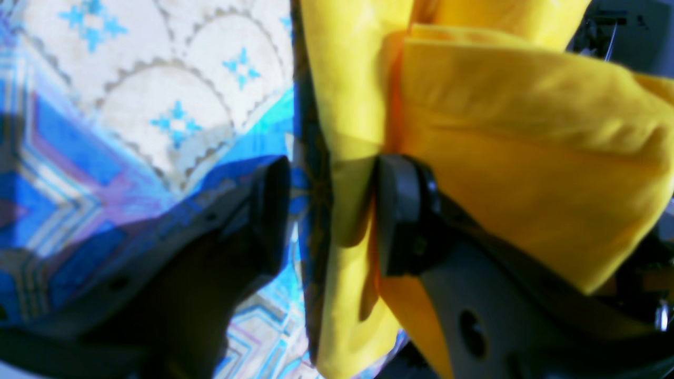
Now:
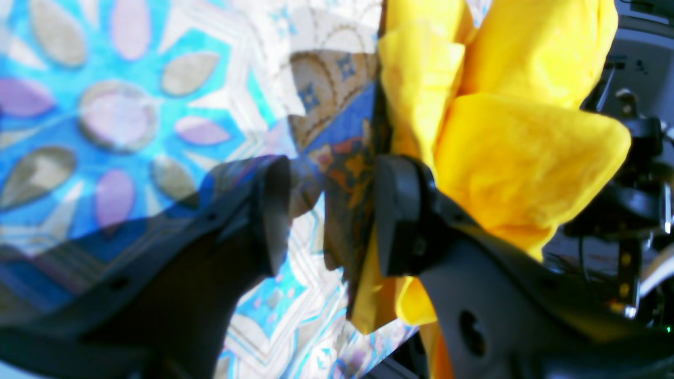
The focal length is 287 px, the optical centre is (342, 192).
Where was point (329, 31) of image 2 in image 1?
[197, 21]
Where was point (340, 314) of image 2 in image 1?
[295, 369]
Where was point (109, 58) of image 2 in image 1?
out of view
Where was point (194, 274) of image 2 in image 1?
on the gripper
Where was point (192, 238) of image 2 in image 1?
on the gripper
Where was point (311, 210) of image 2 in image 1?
hidden
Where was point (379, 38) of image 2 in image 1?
[295, 20]
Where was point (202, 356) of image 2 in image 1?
on the gripper
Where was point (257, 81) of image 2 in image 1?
[61, 119]
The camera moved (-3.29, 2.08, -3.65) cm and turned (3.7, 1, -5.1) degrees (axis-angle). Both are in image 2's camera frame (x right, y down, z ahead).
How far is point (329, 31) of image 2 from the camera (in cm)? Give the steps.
Match in image 1: (197, 21)
Lens distortion: small
With the camera's turn undone = (197, 21) rotated by (-3.7, -1, 5.1) degrees = (211, 32)
Parallax in x = 211 - 329 = -118 px
Pixels from centre = 211 - 342 = -131 px
Depth = (focal length × move right - pixels from centre × move ahead) / parallax = (287 × (-3.29) - (-131) × (-3.65)) / (-118) = (-944.23 - 478.15) / (-118) = -1422.38 / (-118) = 12.1 cm
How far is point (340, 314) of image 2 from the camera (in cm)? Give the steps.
Match in image 1: (295, 369)
Lens distortion: small
With the camera's turn undone = (295, 369) rotated by (-3.7, -1, 5.1) degrees = (271, 391)
Parallax in y = 391 - 314 = 77 px
Pixels from centre = 391 - 192 = 199 px
Depth = (focal length × move down - pixels from centre × move ahead) / parallax = (287 × 2.08 - 199 × (-3.65)) / 77 = (596.96 - (-726.35)) / 77 = 1323.31 / 77 = 17.2 cm
